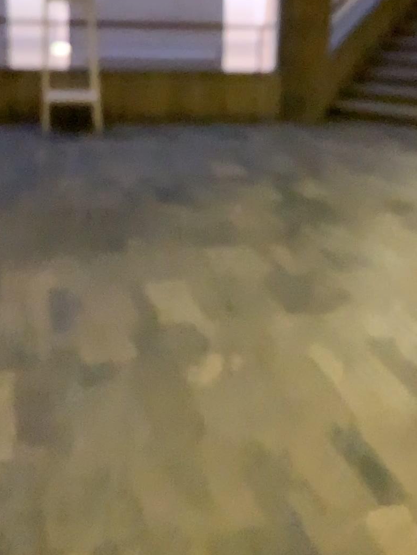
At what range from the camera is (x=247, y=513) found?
7.80ft

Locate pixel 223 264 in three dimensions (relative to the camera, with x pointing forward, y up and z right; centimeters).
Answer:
(435, 6, 8)

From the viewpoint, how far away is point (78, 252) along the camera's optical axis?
4.46 meters

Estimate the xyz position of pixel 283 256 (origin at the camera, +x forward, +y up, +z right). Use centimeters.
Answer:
(450, 11, 39)

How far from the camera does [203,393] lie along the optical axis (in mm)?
3039

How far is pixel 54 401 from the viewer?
117 inches

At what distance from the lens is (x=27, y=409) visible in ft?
9.55

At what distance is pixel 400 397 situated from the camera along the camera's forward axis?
9.95ft

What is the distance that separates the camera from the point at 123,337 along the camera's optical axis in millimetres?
3483

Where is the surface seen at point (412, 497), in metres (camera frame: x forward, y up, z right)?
(2.45, -0.61, 0.57)

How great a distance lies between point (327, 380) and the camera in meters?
3.15

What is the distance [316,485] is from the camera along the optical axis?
2503 millimetres
